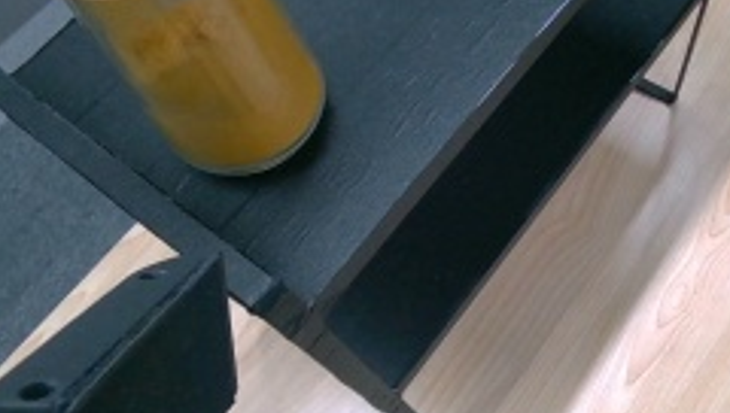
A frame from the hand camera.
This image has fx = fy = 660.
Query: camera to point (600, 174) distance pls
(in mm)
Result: 635 mm
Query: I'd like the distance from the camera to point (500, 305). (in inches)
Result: 23.5 in
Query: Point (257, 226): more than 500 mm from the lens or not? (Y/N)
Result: N
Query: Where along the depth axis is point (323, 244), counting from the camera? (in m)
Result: 0.280 m
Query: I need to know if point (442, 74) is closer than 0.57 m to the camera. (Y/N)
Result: Y
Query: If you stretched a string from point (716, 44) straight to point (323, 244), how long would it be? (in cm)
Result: 59.1 cm
